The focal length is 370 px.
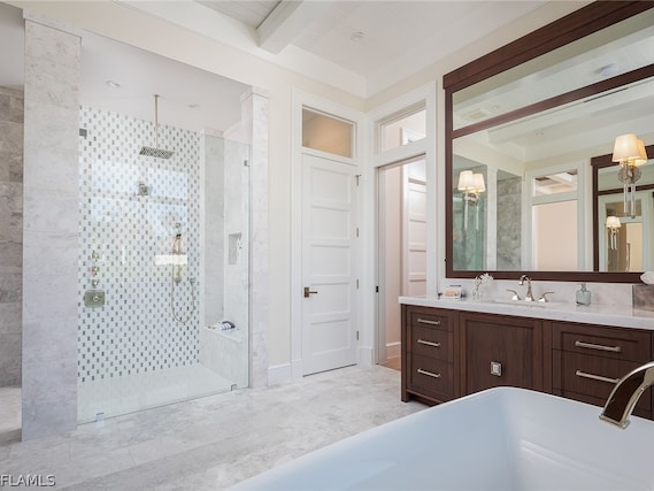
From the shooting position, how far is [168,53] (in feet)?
10.1

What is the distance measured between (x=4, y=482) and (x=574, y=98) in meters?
4.19

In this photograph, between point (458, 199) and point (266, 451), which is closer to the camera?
point (266, 451)

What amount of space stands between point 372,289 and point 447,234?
119 centimetres

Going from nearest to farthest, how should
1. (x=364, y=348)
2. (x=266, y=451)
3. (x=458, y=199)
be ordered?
1. (x=266, y=451)
2. (x=458, y=199)
3. (x=364, y=348)

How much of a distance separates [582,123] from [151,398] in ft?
12.6

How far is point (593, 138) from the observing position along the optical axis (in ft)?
8.21

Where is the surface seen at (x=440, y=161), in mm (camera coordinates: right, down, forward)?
(1096, -805, 3508)

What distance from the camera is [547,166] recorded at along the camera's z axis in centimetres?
276

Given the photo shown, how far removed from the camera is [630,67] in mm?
2340

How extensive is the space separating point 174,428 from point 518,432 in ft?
7.41

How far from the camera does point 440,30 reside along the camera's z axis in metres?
3.46

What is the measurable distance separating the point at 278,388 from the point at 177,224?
1.74m

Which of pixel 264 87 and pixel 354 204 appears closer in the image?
pixel 264 87

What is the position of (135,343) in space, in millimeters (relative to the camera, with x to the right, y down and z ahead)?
(-1587, 811, 3135)

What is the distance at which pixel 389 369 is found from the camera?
4015 millimetres

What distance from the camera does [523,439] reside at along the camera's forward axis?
1.27 m

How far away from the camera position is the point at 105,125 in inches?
118

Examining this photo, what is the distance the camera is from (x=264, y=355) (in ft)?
11.5

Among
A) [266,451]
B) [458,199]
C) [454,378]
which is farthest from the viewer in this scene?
[458,199]

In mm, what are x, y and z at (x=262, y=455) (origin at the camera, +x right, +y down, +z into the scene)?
(-376, 1240, 2197)

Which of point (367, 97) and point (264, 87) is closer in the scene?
point (264, 87)

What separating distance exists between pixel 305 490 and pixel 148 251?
9.13ft
